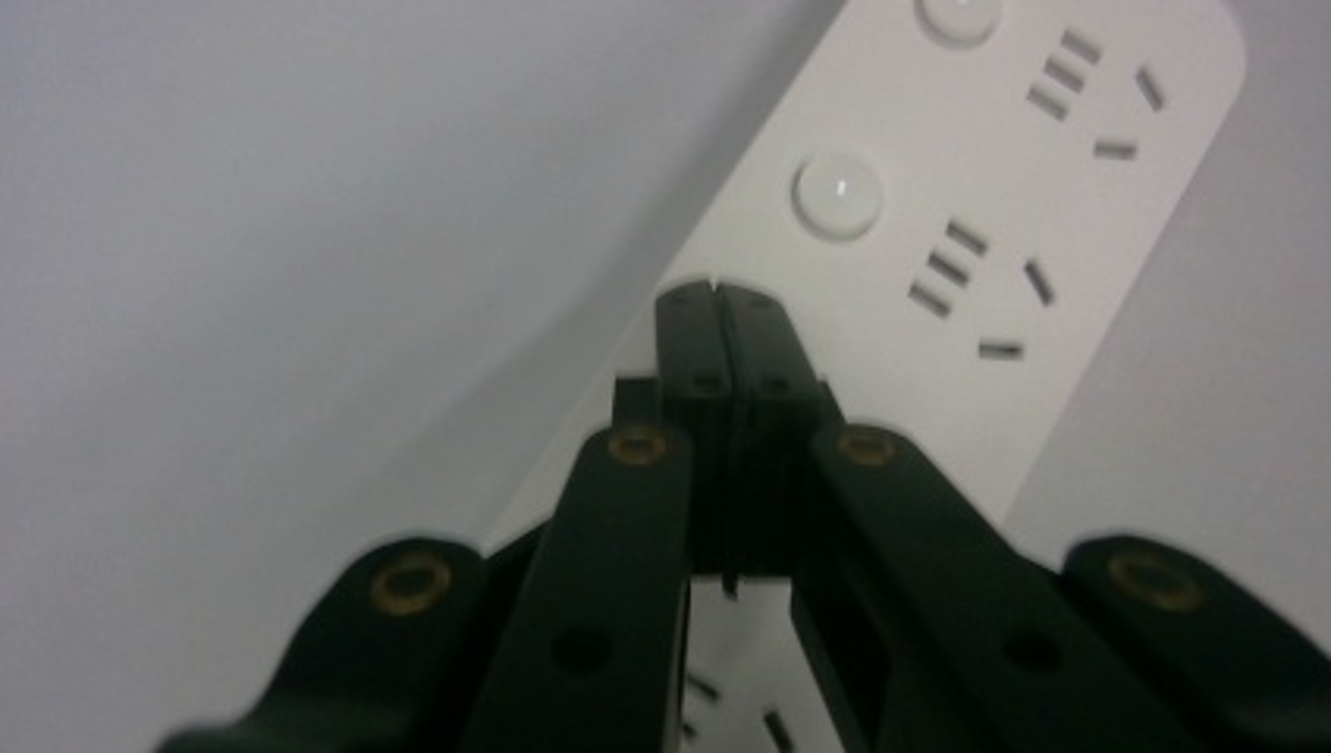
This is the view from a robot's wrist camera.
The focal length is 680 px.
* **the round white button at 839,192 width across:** 1.5 centimetres
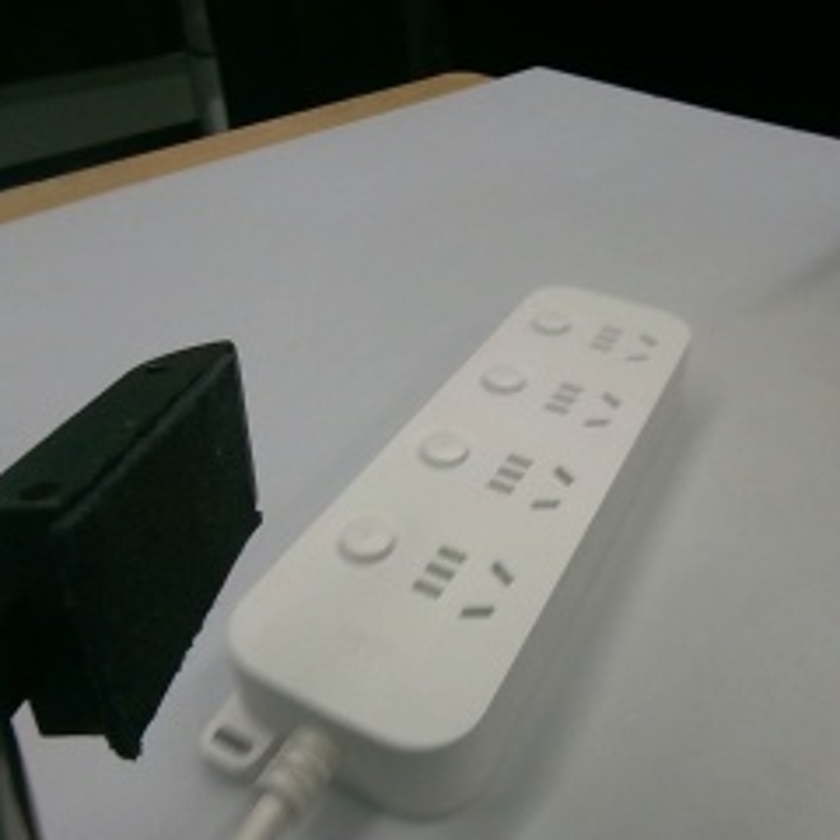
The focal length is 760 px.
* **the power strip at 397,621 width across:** 7.4 centimetres
